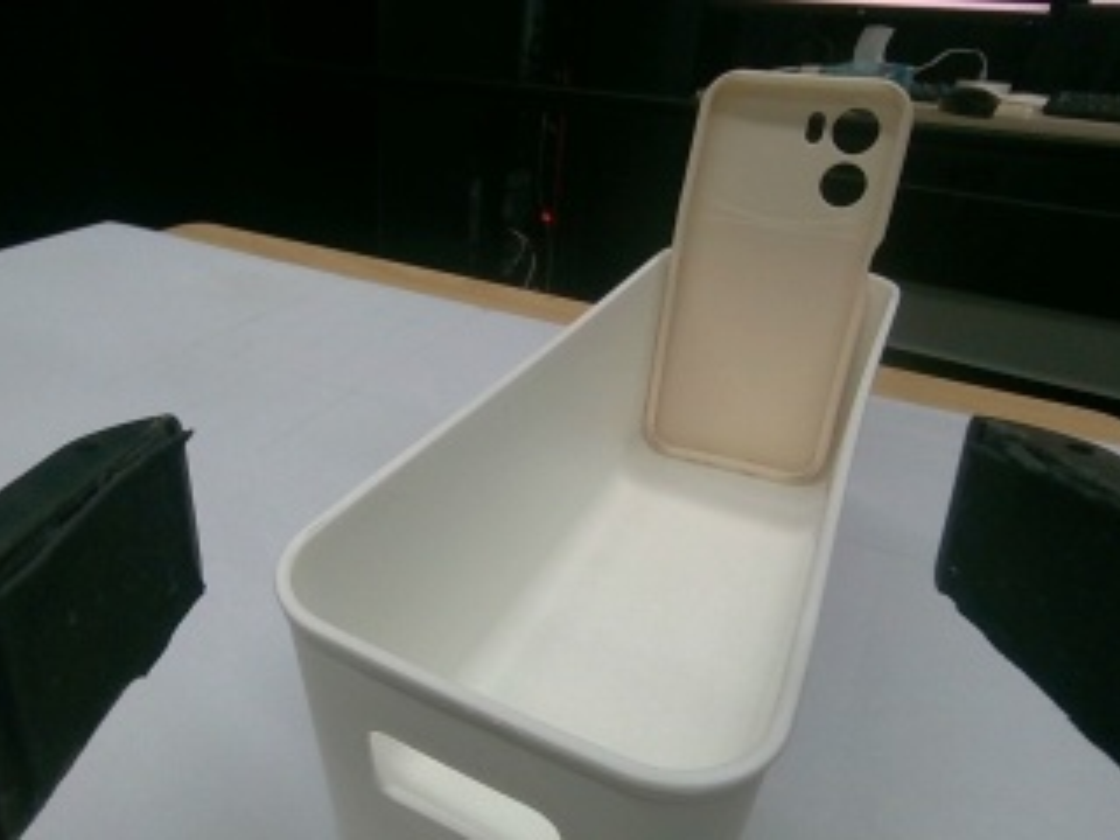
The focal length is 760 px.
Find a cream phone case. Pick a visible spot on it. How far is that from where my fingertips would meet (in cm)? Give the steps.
Where the fingertips would meet: at (562, 464), depth ≈ 11.2 cm
Cream phone case: at (799, 134), depth ≈ 31.3 cm
Forward = object depth − fingertip depth = 31.3 − 11.2 = 20.1 cm
Right of the fingertips ≈ 11.4 cm
Down from the fingertips ≈ -12.4 cm
Total distance = √(forward² + right² + down²) = √(20.1² + 11.4² + (-12.4)²) = 26.2 cm
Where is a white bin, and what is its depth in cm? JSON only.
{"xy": [551, 593], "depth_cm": 28.0}
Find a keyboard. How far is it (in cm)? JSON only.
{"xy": [1083, 106], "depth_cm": 119.1}
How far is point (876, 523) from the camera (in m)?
0.330
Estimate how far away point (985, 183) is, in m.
1.529
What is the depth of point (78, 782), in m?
0.209
